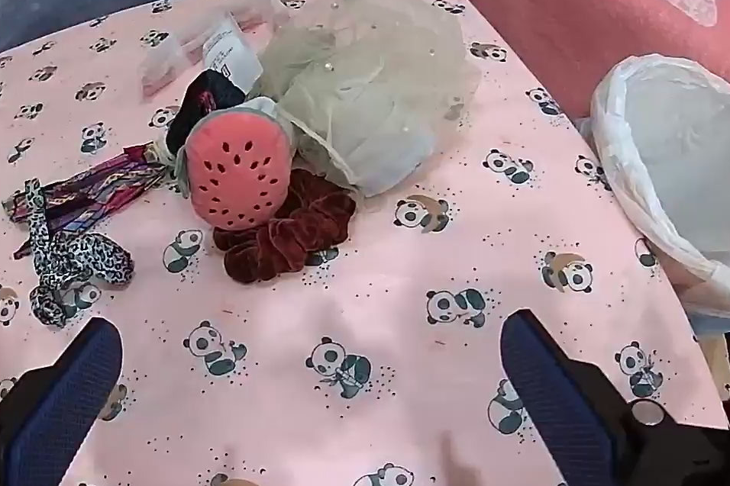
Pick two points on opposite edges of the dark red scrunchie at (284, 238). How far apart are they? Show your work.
Real size ≈ 8.6 cm
Edges: (230, 274), (342, 187)
Size in pixels = √((342 - 230)² + (274 - 187)²) = 142 px
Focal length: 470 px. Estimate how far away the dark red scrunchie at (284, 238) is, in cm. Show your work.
Distance from the camera = focal length · real size / size in pixels = 470 · 8.6 / 142 = 28.5 cm
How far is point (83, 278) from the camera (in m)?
0.283
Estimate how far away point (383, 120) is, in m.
0.265
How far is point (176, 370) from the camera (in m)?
0.244
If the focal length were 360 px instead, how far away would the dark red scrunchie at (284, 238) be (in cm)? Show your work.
Distance from the camera = focal length · real size / size in pixels = 360 · 8.6 / 142 = 21.8 cm
